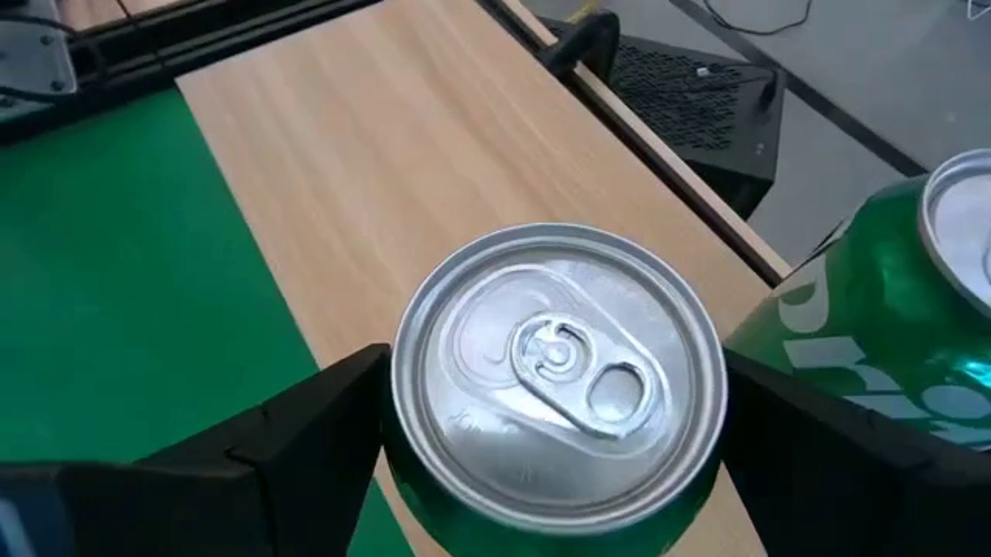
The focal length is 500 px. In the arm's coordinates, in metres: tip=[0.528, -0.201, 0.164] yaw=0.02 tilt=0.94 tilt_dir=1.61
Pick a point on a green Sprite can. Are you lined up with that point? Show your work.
Green Sprite can: at (559, 372)
Where the gripper would land if lowered vertically: (550, 363)
Gap right in the image ≈ 0.000 m
Gap up in the image ≈ -0.011 m
Image right, in the arm's axes = (cos(yaw), sin(yaw)) = (cos(0.02), sin(0.02)) = (1.000, 0.020)
Image up, in the arm's axes = (-sin(yaw), cos(yaw)) = (-0.020, 1.000)
Move = gap right * image right + gap up * image up = 0.000 * (1.000, 0.020) + (-0.011) * (-0.020, 1.000) = (0.000, -0.011) m
Target = tip + move = (0.528, -0.201) + (0.000, -0.011) = (0.528, -0.212) m
Length of the move = sqrt(0.000^2 + (-0.011)^2) = 0.011 m
Lined up (within 0.02 m)? 0.011 < 0.02, so yes
